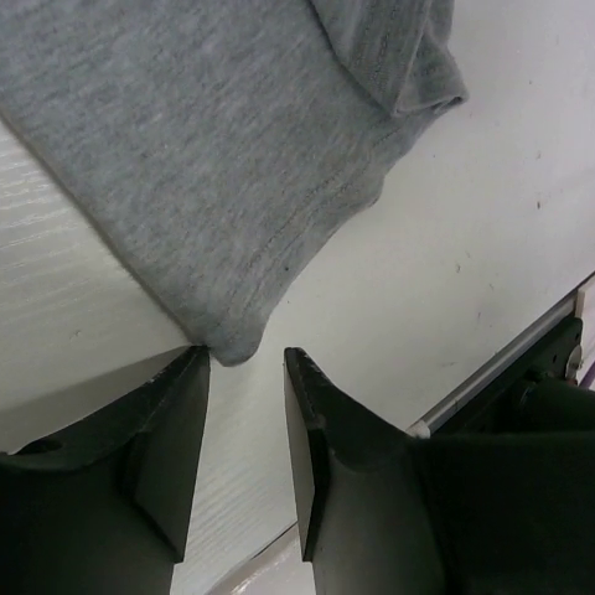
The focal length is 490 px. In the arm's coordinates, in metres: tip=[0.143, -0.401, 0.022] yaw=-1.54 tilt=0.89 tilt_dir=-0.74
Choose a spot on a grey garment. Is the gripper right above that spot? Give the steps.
Grey garment: at (221, 130)
Going straight down, the gripper lands at: (217, 347)
Gap right in the image ≈ 0.003 m
Gap up in the image ≈ 0.067 m
Image right, in the arm's axes = (cos(yaw), sin(yaw)) = (cos(-1.54), sin(-1.54)) = (0.031, -1.000)
Image up, in the arm's axes = (-sin(yaw), cos(yaw)) = (1.000, 0.031)
Move = gap right · image right + gap up · image up = 0.003 · (0.031, -1.000) + 0.067 · (1.000, 0.031) = (0.067, -0.001) m
Goal = tip + move = (0.143, -0.401) + (0.067, -0.001) = (0.210, -0.402) m
Distance to move = √(0.067² + (-0.001)²) = 0.067 m
Lined up (within 0.02 m)? 0.067 ≥ 0.02, so no
